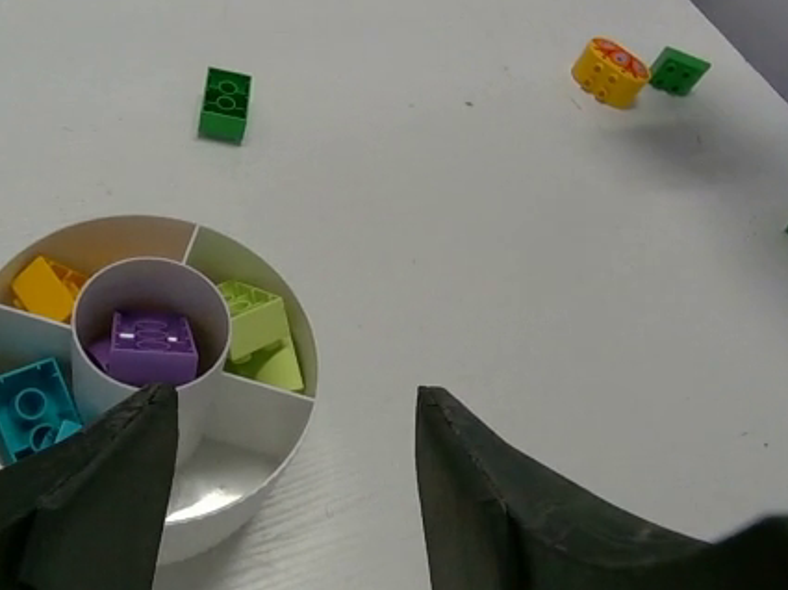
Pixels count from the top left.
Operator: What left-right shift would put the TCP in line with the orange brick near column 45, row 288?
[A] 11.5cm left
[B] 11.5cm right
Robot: A
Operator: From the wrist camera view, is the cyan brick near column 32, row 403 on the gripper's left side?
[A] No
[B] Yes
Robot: B
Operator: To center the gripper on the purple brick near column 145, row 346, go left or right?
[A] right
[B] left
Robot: B
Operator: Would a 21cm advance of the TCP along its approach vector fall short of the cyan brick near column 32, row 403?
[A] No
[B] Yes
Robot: A
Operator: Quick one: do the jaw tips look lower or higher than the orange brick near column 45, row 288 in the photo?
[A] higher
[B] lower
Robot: B
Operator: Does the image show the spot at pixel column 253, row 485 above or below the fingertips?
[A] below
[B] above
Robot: A
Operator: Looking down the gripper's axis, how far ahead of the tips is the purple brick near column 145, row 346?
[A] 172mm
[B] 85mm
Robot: B
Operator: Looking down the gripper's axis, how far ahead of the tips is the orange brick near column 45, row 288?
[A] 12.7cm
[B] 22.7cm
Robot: A
